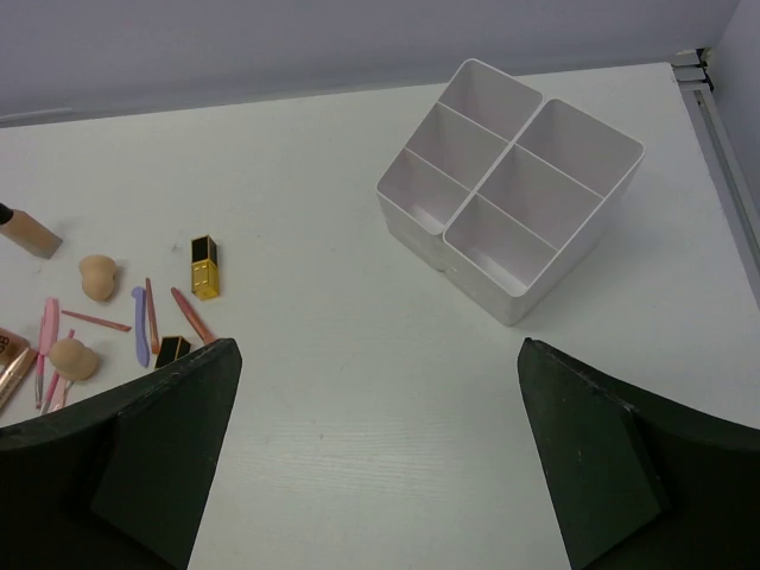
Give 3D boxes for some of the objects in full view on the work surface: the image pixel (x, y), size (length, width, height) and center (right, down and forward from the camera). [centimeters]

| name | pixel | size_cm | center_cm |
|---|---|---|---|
| white divided storage box | [501, 189] | [20.0, 15.7, 12.4] | [10.8, -8.4, 45.4] |
| beige round makeup sponge | [73, 360] | [3.7, 2.2, 5.0] | [-32.1, 8.2, 48.8] |
| yellow and black box | [206, 285] | [7.2, 2.7, 2.2] | [-20.0, -1.8, 53.6] |
| beige round makeup sponge | [97, 272] | [4.9, 3.2, 3.5] | [-32.9, -0.4, 54.6] |

